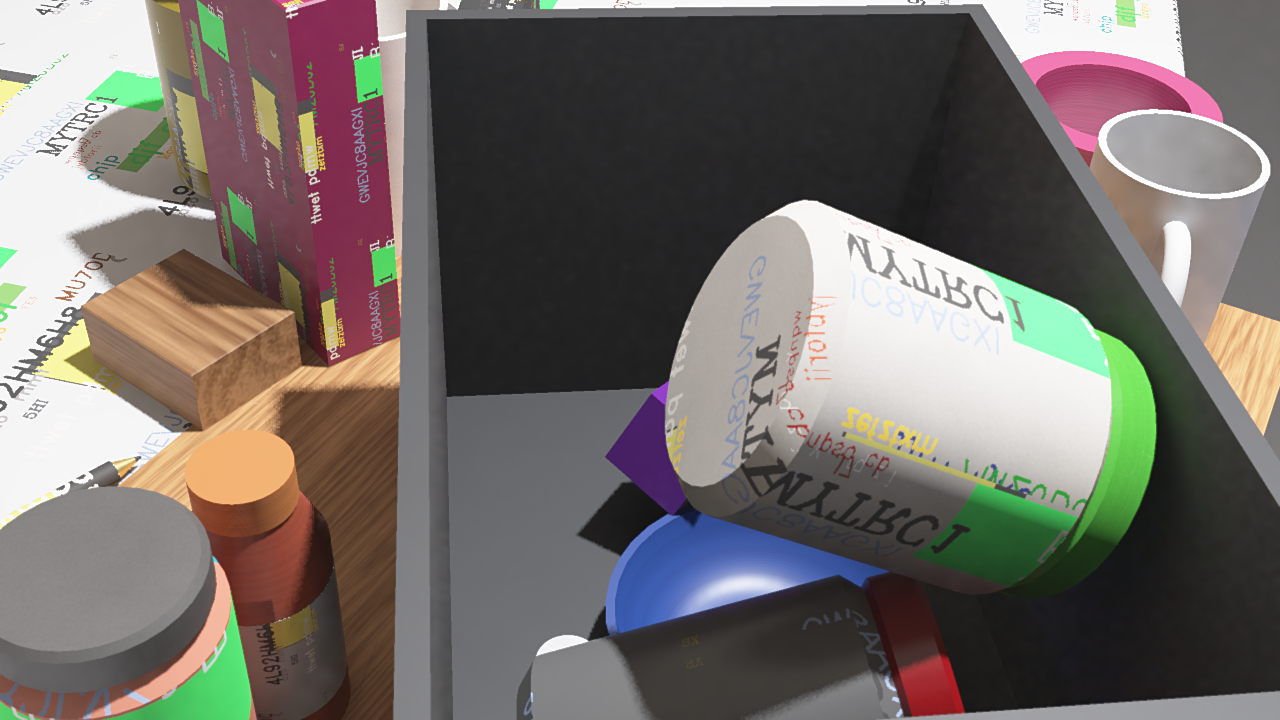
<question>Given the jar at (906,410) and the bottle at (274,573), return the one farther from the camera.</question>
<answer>bottle</answer>
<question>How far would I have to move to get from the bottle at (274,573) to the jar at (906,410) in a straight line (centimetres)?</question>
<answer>18.9</answer>
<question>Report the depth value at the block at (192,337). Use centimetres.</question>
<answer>56.6</answer>
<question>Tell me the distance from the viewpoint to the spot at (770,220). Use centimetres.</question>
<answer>36.3</answer>
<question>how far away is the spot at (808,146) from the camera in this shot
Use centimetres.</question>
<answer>52.8</answer>
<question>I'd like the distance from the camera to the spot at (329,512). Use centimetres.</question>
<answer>53.7</answer>
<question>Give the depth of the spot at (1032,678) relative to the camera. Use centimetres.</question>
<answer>46.7</answer>
